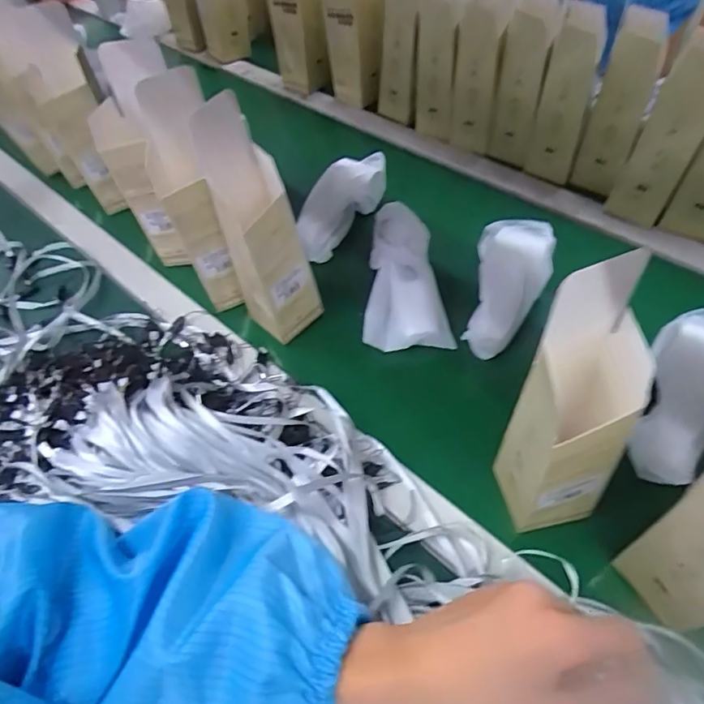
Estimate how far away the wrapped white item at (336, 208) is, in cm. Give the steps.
Edges: (384, 154), (301, 243)
Real size ≈ 15.5 cm
Size in the image = √((384 - 301)² + (243 - 154)²) = 122 px
Focal length ≈ 510 px
Depth = focal length × real size / size in the image = 510 × 15.5 / 122 = 64.8 cm
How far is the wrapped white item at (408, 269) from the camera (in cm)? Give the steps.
Edges: (399, 201), (406, 349)
Real size ≈ 16.0 cm
Size in the image = √((406 - 399)² + (349 - 201)²) = 148 px
Depth = focal length × real size / size in the image = 510 × 16.0 / 148 = 55.1 cm
